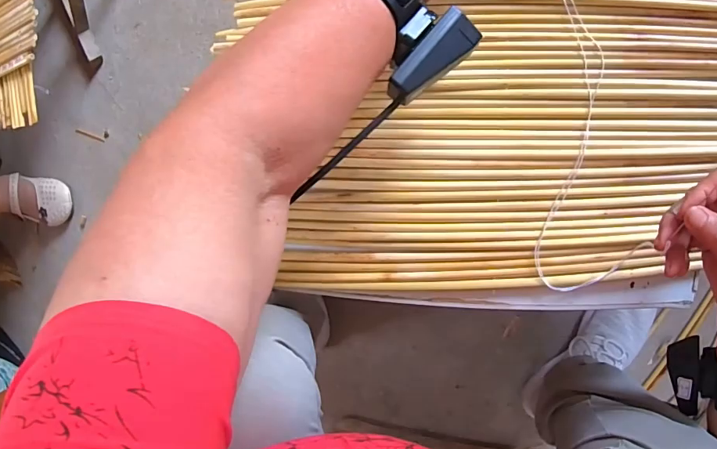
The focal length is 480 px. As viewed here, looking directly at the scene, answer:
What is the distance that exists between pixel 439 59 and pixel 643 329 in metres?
0.51

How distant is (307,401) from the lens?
12.66 inches

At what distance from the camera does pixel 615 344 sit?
0.56 metres

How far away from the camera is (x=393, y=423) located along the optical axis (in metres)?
0.73

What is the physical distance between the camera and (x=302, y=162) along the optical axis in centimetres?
24.8

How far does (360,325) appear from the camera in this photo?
0.70 metres

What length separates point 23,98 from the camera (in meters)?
0.45

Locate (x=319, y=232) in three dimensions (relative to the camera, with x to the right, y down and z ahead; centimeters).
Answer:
(-3.5, 0.7, 43.0)

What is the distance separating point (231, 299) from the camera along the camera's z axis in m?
0.19

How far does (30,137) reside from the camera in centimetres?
78.7

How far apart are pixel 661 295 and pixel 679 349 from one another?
0.191ft

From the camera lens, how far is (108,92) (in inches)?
29.61

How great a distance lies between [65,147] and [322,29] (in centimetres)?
78.7

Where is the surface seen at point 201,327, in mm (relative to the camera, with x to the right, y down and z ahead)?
(-59, 41, 174)

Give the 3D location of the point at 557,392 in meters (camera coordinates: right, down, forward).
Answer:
(0.230, 0.212, 0.523)
